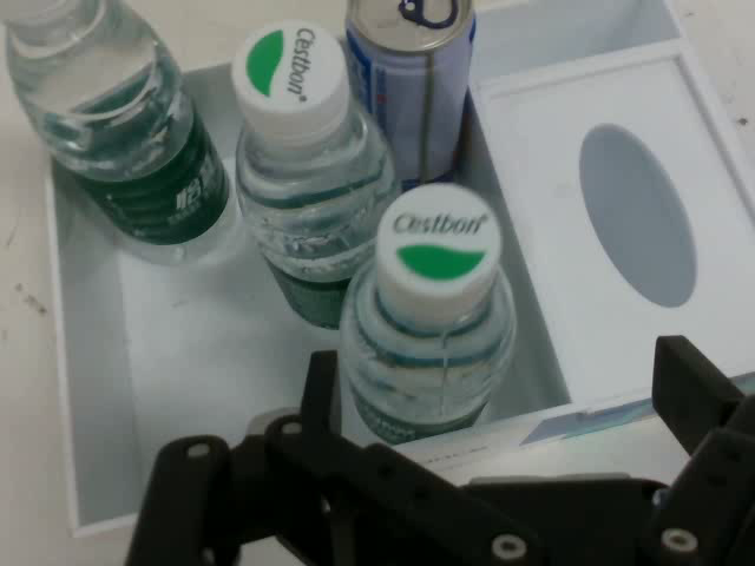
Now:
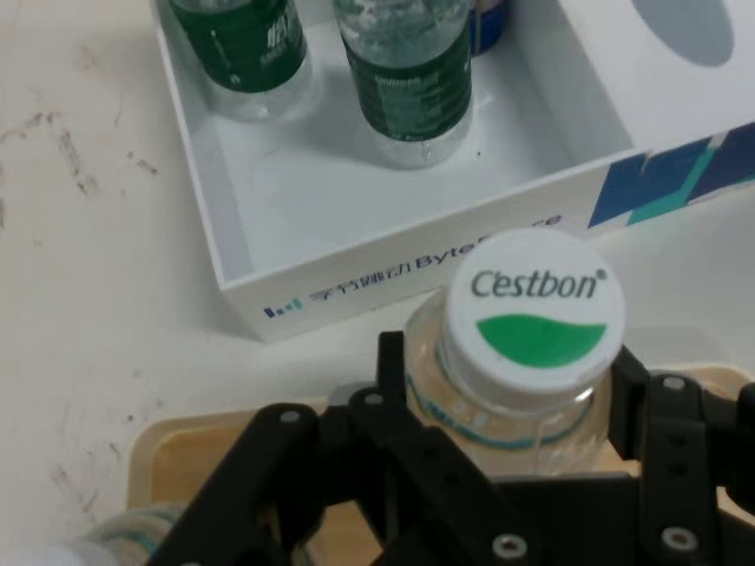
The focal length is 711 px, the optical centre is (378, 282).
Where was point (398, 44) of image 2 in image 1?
[312, 263]
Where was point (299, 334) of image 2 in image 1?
hidden
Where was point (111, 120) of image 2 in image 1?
[3, 241]
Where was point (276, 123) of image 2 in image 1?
[191, 267]
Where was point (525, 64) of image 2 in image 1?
hidden
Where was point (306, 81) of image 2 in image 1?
[228, 224]
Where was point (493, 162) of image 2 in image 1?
hidden
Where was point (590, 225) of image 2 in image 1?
[522, 444]
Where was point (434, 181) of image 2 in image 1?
hidden
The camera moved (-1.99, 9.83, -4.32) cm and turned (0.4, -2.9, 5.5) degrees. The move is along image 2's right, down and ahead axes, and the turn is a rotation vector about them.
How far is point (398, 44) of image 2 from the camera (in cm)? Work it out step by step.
In image 1: (312, 263)
Lens distortion: small
Without the rotation = (312, 263) rotated by (-0.4, 2.9, -5.5) degrees = (347, 273)
Shift in y = 273 - 44 = 229 px
Pixels from centre = 273 - 282 = -9 px
Depth = (focal length × move down - pixels from centre × move ahead) / shift = (711 × 9.83 - (-9) × (-4.32)) / 229 = (6989.13 - 38.88) / 229 = 6950.25 / 229 = 30.4 cm
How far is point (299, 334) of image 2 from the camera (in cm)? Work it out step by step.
In image 1: hidden, so can't triangulate
Estimated depth ≈ 37.7 cm
